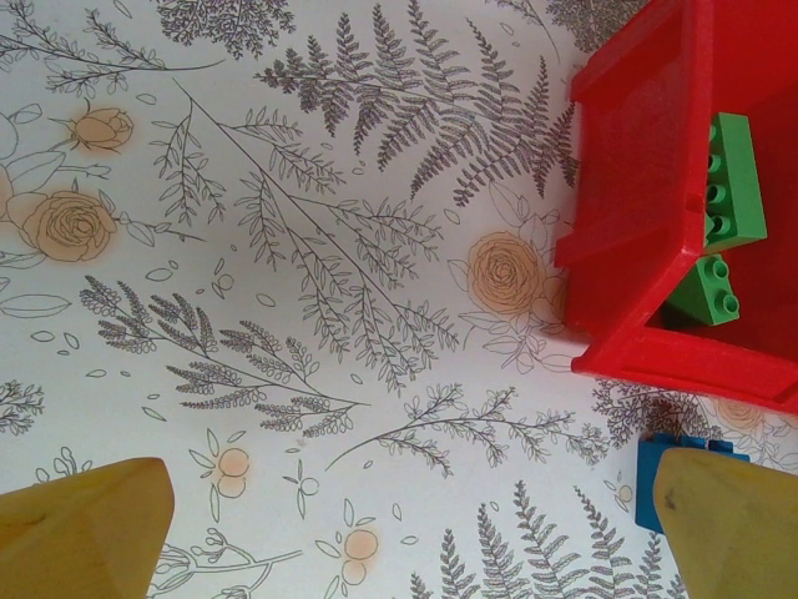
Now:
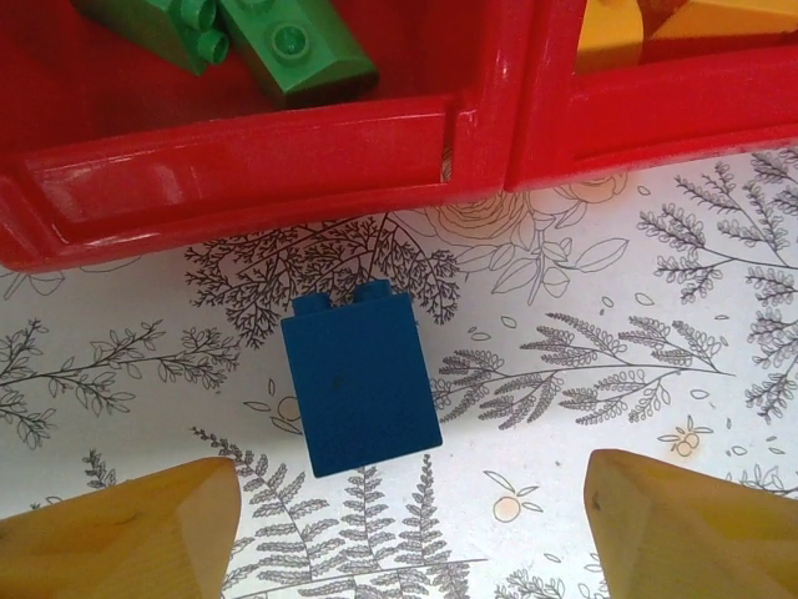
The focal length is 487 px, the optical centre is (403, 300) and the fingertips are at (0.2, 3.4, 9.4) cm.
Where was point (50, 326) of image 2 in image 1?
[518, 392]
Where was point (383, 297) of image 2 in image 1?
[732, 452]
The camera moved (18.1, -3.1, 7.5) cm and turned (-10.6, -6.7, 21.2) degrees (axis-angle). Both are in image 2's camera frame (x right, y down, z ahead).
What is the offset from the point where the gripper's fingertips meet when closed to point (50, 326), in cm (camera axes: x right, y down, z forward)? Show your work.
Match in image 1: (518, 392)
Lens distortion: small
Corrected for the turn = (518, 392) rotated by (10.6, 6.7, -21.2) degrees = (588, 245)
Shift in x = 588 − 50 = 538 px
Pixels from centre = 588 − 403 = 185 px
Depth = (focal length × move right − pixels from centre × move ahead) / shift = (487 × 18.1 − 185 × 7.5) / 538 = (8814.7 − 1387.5) / 538 = 7427.2 / 538 = 13.8 cm
Right of the camera = (x − centre x) × depth / focal length = (50 − 403) × 13.8 / 487 = -10.0 cm
Down from the camera = (y − centre y) × depth / focal length = (326 − 300) × 13.8 / 487 = 0.7 cm
Offset = (right, down, depth) − fingertips = (-10.0, 0.7, 13.8) − (0.2, 3.4, 9.4) = (-10.2, -2.7, 4.4) cm
Would the fingertips close on that exact spot? no
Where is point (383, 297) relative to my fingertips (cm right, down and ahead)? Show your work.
Match in image 1: (732, 452)
Lens distortion: small
Corrected for the turn = (732, 452) rotated by (10.6, 6.7, -21.2) degrees = (834, 221)
Shift in x = 834 − 383 = 451 px
Pixels from centre = 834 − 403 = 431 px
Depth = (focal length × move right − pixels from centre × move ahead) / shift = (487 × 18.1 − 431 × 7.5) / 451 = (8814.7 − 3232.5) / 451 = 5582.2 / 451 = 12.4 cm
Right of the camera = (x − centre x) × depth / focal length = (383 − 403) × 12.4 / 487 = -0.5 cm
Down from the camera = (y − centre y) × depth / focal length = (297 − 300) × 12.4 / 487 = -0.1 cm
Offset = (right, down, depth) − fingertips = (-0.5, -0.1, 12.4) − (0.2, 3.4, 9.4) = (-0.7, -3.5, 3.0) cm
Would the fingertips close on that exact spot? no
